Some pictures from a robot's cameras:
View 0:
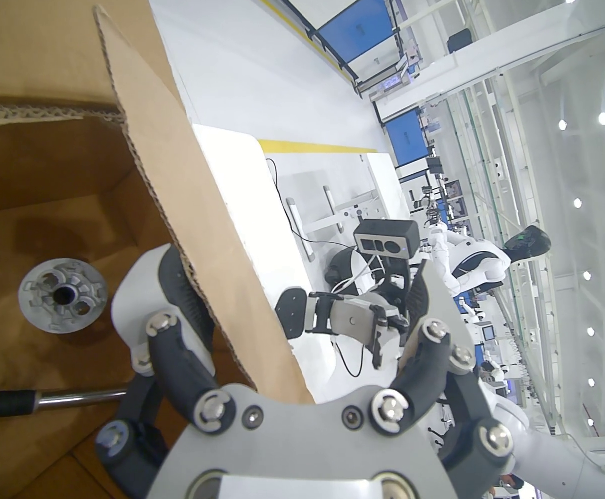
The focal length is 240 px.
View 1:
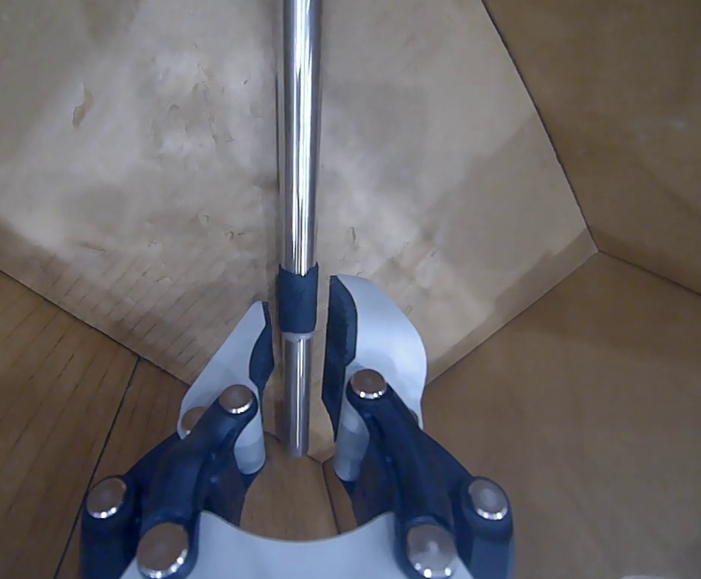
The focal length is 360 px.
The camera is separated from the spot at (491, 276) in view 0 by 1.4 meters.
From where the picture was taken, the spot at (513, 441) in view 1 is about 0.2 meters away.
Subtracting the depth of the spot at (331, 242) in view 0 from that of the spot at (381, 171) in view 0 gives -0.7 meters.
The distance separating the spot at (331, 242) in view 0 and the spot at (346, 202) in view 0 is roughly 0.8 meters.
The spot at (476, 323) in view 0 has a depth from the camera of 5.3 meters.
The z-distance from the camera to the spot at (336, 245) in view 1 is 0.2 meters.
